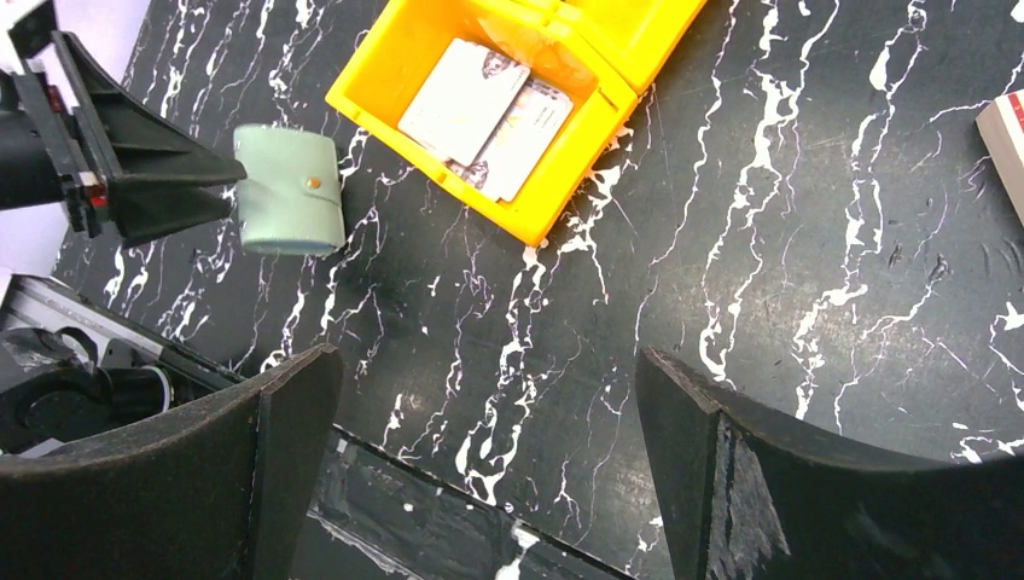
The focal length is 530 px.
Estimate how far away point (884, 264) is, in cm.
29.6
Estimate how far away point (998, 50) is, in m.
0.292
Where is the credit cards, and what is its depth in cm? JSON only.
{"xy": [465, 103], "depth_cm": 39.9}
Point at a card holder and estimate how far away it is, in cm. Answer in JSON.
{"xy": [288, 191], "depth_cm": 39.0}
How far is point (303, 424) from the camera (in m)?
0.119
